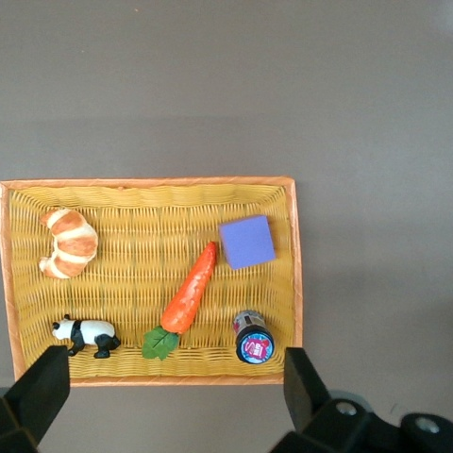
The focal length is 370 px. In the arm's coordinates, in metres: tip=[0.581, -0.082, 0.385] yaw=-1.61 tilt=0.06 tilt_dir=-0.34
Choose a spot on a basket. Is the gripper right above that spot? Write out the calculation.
Basket: pixel (155, 226)
Going straight down, the gripper lands at: (188, 263)
Offset right in the picture ≈ -0.048 m
Offset up in the picture ≈ 0.057 m
Picture right, in the arm's axes = (cos(yaw), sin(yaw)) = (cos(-1.61), sin(-1.61)) = (-0.039, -0.999)
Picture up, in the arm's axes = (-sin(yaw), cos(yaw)) = (0.999, -0.039)
Move = offset right × picture right + offset up × picture up = -0.048 × (-0.039, -0.999) + 0.057 × (0.999, -0.039) = (0.059, 0.046) m
Target = tip + move = (0.581, -0.082) + (0.059, 0.046) = (0.640, -0.036) m
Length of the move = √(0.059² + 0.046²) = 0.075 m
Lined up (within 0.02 m)? 0.075 ≥ 0.02, so no
